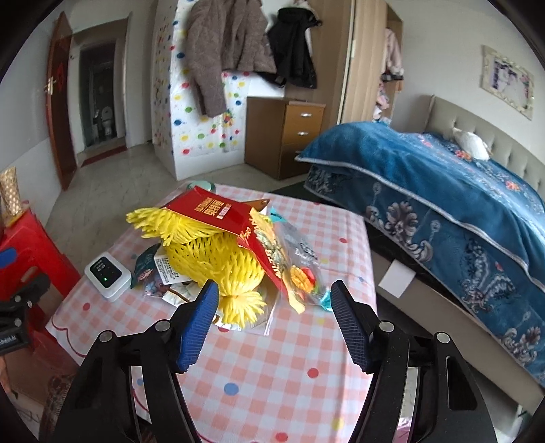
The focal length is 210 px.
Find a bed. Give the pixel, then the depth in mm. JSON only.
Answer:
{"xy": [443, 191], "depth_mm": 347}

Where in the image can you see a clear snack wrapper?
(299, 262)

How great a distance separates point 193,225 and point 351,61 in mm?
1615

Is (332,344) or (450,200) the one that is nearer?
(332,344)

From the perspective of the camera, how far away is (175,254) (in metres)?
0.197

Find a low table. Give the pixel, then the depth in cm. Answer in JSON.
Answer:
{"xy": [265, 354], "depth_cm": 20.4}

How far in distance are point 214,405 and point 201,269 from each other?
0.142m

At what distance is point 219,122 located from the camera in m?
1.371

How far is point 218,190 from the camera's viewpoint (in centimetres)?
47.9

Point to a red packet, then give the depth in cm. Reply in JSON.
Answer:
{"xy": [218, 210], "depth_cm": 22.1}

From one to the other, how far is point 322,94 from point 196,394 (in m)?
1.727

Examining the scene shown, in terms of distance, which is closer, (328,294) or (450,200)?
(328,294)

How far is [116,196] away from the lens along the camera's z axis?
4.043 ft

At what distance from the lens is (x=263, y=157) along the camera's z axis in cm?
153.4

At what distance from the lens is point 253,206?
0.936ft

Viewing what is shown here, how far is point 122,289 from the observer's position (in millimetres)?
227

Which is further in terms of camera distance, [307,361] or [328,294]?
[328,294]

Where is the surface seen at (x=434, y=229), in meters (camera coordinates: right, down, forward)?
(0.373, -0.006, 0.391)

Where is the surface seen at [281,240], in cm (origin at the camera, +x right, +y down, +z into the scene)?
(0.8, 1.1, 26.6)

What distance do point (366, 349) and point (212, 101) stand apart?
1.395 meters

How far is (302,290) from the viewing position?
0.238 metres
